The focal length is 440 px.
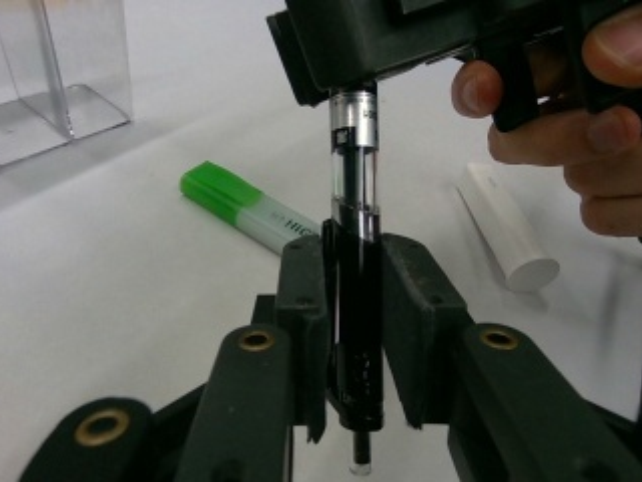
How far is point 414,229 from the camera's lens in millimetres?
257

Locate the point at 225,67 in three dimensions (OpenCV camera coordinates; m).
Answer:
(-0.078, -0.142, 0.355)

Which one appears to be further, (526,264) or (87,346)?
(526,264)

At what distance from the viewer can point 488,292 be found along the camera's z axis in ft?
0.77

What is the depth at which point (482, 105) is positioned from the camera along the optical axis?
0.484ft

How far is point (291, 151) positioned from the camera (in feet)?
0.95

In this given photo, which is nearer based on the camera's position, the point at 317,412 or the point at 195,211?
the point at 317,412

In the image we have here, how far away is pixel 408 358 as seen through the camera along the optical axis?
0.07 meters

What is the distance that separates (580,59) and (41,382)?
0.20m

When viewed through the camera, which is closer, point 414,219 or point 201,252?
point 201,252

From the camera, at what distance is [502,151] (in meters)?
0.17

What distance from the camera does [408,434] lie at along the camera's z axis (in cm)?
16.9

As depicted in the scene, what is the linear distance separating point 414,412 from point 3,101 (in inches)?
9.16

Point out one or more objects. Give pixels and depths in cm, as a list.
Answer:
- white cap (506, 227): 24.1 cm
- black pen (354, 302): 9.2 cm

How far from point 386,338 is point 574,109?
0.11m

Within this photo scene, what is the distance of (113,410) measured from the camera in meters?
0.06

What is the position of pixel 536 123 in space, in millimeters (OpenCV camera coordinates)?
(75, -41, 152)

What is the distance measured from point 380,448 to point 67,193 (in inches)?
7.61
